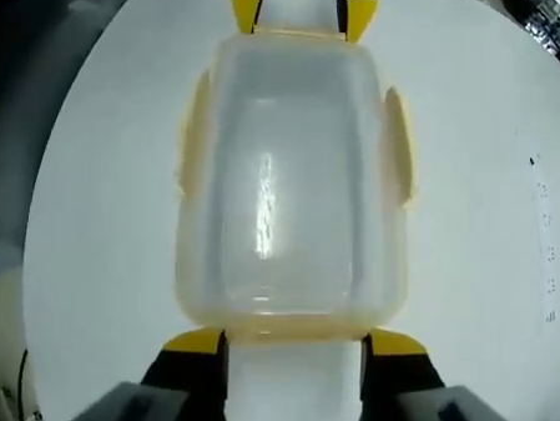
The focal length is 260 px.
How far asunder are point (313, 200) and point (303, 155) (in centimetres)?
3.5

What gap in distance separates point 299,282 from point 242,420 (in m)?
0.120

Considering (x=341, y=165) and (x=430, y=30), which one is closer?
(x=341, y=165)

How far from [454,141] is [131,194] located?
301 millimetres

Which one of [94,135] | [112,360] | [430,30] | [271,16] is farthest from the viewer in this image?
[430,30]

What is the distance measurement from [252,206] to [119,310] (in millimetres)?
132

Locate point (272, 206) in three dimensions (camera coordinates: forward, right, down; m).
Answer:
(0.175, -0.005, -0.002)

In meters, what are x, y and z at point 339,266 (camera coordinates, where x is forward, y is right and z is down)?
(0.166, 0.039, 0.037)

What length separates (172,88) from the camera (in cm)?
21.0

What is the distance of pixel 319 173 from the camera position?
0.187 meters

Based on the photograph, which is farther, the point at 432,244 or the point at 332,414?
the point at 432,244

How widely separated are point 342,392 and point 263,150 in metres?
0.192

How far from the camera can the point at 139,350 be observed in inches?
6.14

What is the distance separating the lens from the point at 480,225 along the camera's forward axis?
0.646 ft

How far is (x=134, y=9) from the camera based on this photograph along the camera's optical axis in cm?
24.4

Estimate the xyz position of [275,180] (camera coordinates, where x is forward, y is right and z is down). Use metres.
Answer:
(0.181, -0.004, -0.021)

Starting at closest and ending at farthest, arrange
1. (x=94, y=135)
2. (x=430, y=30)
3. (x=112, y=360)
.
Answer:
(x=112, y=360) → (x=94, y=135) → (x=430, y=30)

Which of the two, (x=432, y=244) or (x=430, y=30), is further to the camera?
(x=430, y=30)

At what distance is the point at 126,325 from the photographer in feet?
0.524

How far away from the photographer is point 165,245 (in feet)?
0.581

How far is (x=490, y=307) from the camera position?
7.01 inches

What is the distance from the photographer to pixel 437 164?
0.682 ft

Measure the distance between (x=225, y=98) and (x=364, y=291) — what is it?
182mm
